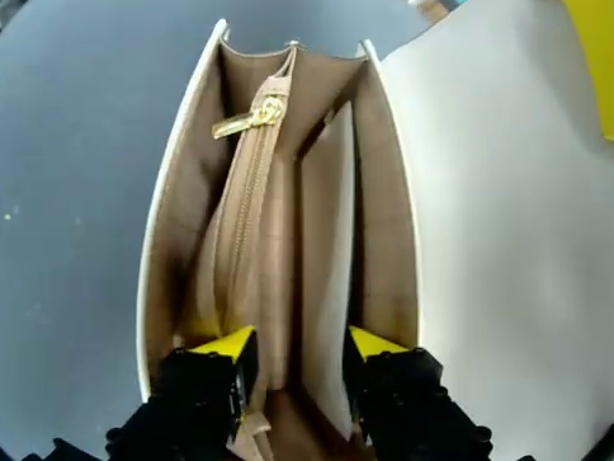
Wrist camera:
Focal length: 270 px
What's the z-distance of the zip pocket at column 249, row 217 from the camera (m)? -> Close to 0.099 m.
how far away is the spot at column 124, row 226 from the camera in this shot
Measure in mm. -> The depth is 152 mm.
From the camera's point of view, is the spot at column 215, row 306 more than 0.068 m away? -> yes
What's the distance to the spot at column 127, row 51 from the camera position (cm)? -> 14.7 cm, roughly.
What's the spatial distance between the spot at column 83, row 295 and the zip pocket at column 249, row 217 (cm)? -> They're about 14.2 cm apart.
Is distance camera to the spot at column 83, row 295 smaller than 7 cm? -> no
